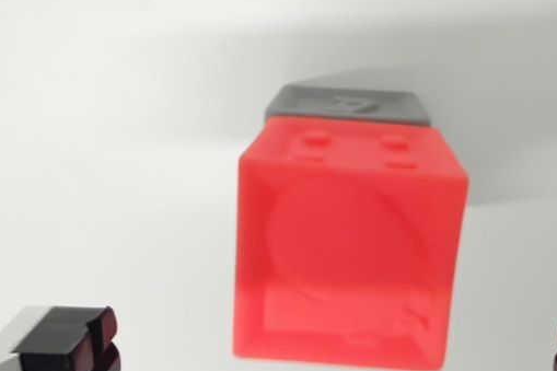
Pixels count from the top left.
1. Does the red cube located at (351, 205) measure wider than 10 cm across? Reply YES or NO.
NO
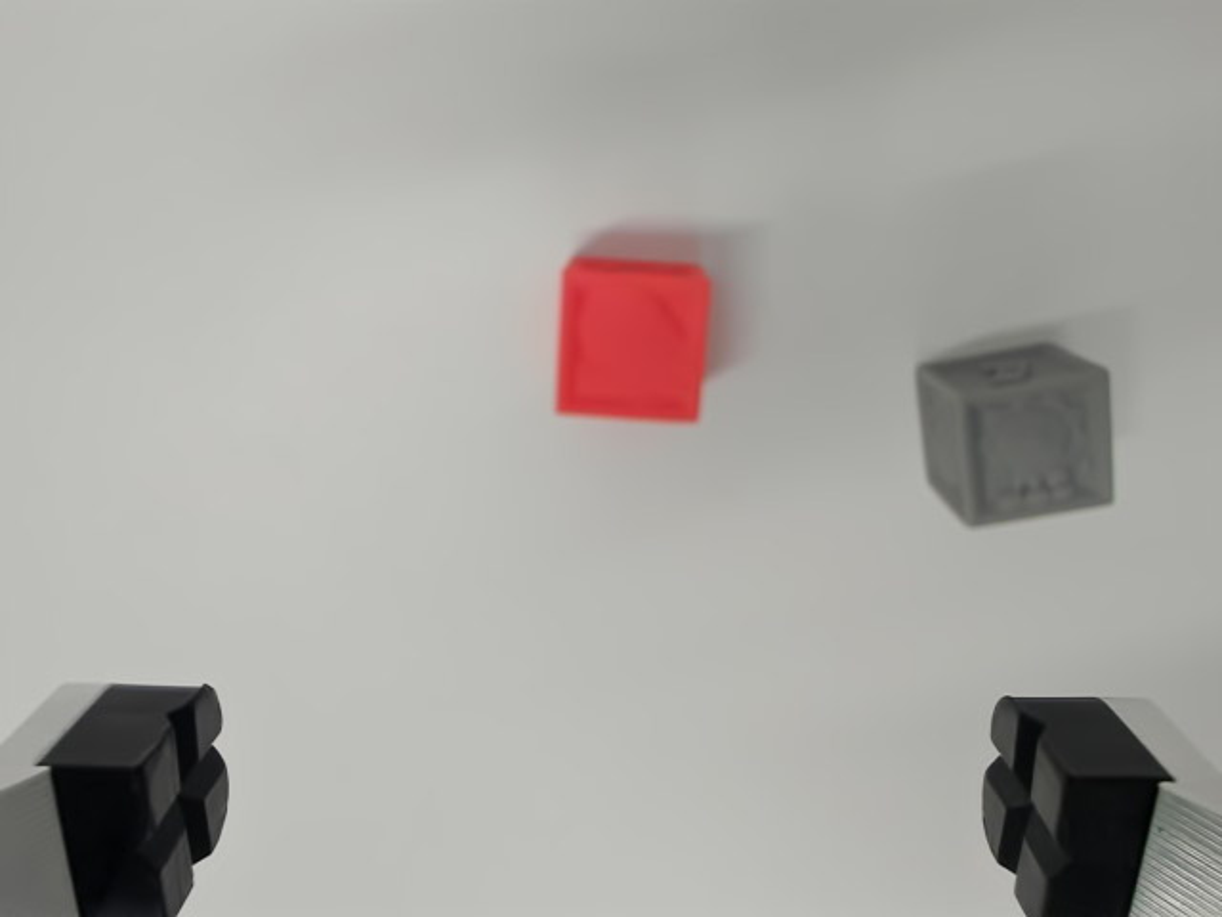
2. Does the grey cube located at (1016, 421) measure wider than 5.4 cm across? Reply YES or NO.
YES
